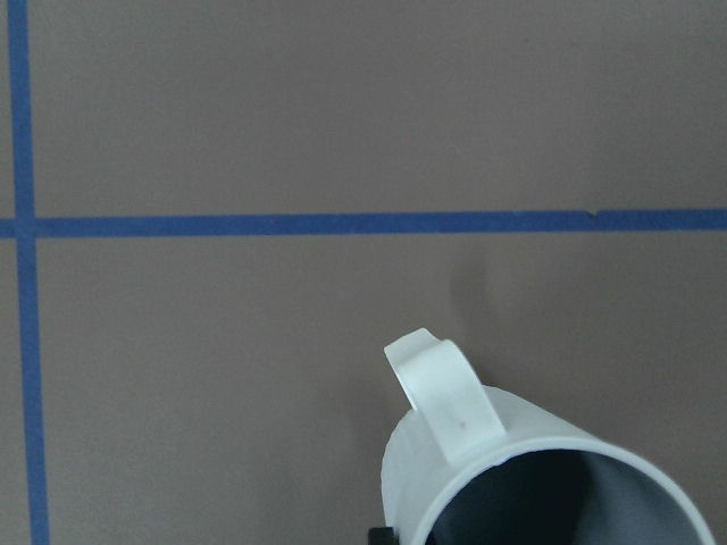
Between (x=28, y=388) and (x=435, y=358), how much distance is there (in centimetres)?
21.7

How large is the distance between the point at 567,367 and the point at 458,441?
109 millimetres

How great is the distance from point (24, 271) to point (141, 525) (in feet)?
0.453

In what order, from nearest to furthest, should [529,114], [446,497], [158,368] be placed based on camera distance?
1. [446,497]
2. [529,114]
3. [158,368]

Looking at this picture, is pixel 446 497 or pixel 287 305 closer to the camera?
pixel 446 497

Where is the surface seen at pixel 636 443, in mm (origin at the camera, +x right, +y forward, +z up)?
(125, 242, -77)

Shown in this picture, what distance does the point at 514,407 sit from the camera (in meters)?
0.205

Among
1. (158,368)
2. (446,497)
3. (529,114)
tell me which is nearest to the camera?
(446,497)

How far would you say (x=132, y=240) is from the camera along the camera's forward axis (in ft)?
0.831

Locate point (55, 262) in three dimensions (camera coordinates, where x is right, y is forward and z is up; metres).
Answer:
(-0.151, 0.257, 0.006)

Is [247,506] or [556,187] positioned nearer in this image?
[556,187]

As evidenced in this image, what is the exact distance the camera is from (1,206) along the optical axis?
25.7 cm

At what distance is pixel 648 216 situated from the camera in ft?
0.773

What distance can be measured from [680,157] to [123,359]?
275 mm

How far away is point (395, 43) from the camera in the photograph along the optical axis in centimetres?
23.9

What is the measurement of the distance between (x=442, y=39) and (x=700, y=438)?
0.216 meters

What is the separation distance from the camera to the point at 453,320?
0.245m

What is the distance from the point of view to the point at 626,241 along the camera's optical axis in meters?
0.237

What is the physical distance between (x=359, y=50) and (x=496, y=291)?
0.126 metres

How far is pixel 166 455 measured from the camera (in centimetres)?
25.9

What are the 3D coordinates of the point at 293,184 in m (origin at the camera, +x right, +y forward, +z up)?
(-0.033, 0.246, 0.042)

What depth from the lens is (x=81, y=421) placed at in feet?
0.857
